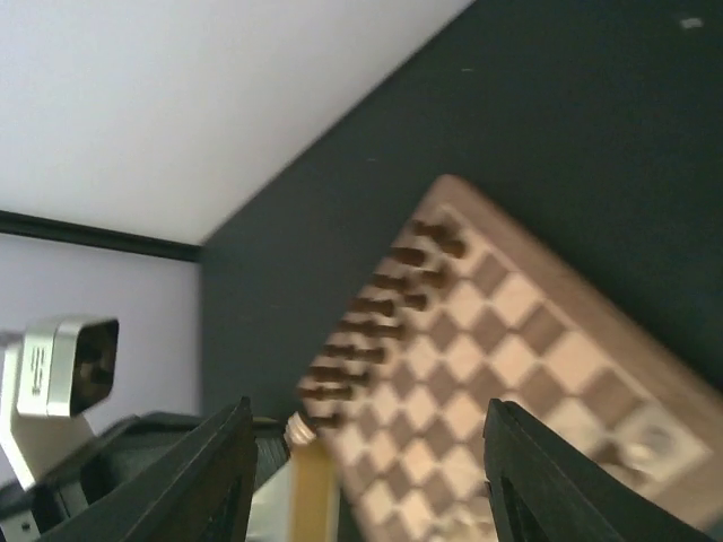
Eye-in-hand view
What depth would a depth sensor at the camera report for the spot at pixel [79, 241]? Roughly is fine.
794 mm
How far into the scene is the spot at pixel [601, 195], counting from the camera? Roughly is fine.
309 mm
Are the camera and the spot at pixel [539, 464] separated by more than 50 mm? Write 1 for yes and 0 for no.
1
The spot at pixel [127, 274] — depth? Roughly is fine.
844 mm
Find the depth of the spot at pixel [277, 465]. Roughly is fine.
215 mm
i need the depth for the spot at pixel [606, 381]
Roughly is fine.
267 mm
